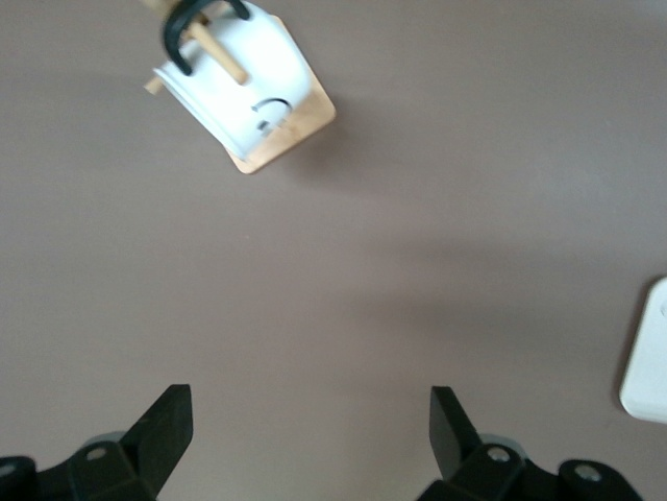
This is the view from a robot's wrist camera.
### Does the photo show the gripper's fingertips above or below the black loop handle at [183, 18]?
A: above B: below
B

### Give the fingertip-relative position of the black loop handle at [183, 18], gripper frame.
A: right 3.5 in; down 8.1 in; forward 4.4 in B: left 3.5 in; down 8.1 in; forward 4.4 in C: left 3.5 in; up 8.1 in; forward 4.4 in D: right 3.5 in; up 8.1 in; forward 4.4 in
C

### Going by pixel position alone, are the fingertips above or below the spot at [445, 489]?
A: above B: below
A

